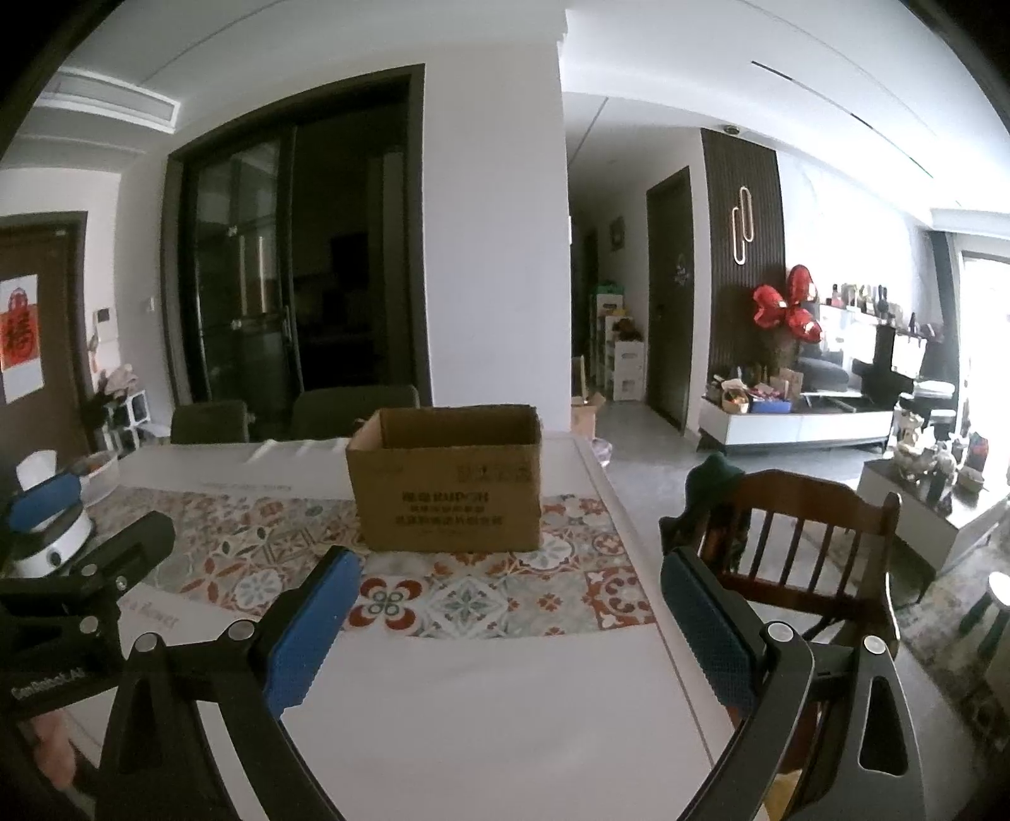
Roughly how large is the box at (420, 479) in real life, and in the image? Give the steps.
Real size ≈ 22.5 cm
Edges: (350, 479), (540, 479)
Size in the image = 540 - 350 = 190 px
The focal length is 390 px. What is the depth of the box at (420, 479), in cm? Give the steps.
Depth = focal length × real size / size in the image = 390 × 22.5 / 190 = 46.2 cm
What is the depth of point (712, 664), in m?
0.07
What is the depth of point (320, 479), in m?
0.68
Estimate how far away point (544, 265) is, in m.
1.46
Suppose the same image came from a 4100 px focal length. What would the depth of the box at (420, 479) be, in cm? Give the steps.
Depth = focal length × real size / size in the image = 4100 × 22.5 / 190 = 485.5 cm
